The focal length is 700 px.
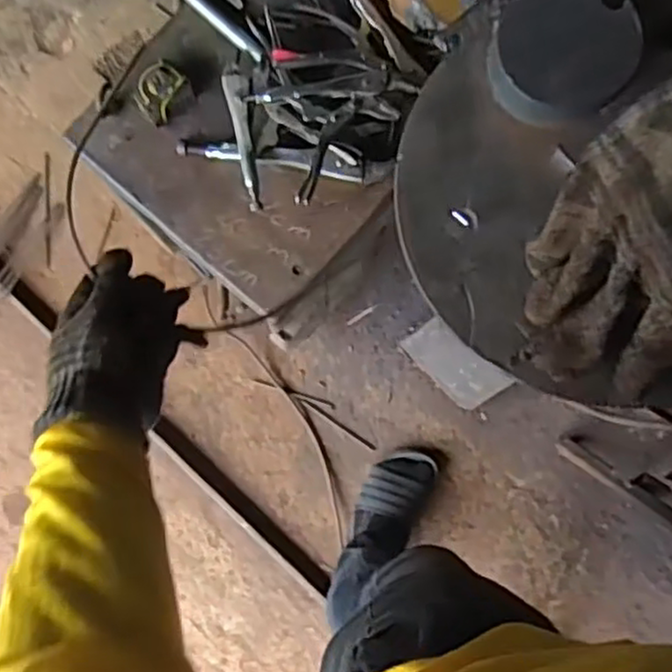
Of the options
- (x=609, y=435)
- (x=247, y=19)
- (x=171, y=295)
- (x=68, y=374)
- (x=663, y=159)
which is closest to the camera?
(x=663, y=159)

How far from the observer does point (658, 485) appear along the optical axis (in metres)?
1.10

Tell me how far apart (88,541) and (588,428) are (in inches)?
40.35

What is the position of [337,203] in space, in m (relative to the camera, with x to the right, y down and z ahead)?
(0.000, -0.141, 0.749)

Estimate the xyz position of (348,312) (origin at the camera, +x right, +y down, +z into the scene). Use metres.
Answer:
(0.019, -0.041, 1.249)

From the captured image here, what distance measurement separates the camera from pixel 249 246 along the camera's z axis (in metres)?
0.74

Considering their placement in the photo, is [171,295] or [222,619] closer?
[171,295]

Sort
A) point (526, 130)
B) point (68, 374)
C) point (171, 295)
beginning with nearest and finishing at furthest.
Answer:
1. point (526, 130)
2. point (68, 374)
3. point (171, 295)

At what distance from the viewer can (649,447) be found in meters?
1.17

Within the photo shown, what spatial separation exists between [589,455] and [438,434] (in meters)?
0.24

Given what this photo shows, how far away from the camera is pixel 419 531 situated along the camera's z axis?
125.6 cm

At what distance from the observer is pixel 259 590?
1.26 meters

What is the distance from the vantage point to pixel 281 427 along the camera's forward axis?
1258 millimetres

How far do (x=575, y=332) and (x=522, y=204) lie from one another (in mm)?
80

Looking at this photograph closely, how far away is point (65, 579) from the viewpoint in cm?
34.3

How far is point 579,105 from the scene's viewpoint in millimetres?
382

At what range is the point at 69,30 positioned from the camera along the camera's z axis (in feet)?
4.18

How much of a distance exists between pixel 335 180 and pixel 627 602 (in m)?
0.93

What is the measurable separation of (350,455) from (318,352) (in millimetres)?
190

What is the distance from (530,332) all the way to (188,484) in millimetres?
957

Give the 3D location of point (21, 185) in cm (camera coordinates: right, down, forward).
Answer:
(-60.0, -28.8, 126.7)

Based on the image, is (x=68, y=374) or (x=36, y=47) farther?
(x=36, y=47)

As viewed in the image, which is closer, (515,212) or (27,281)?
(515,212)
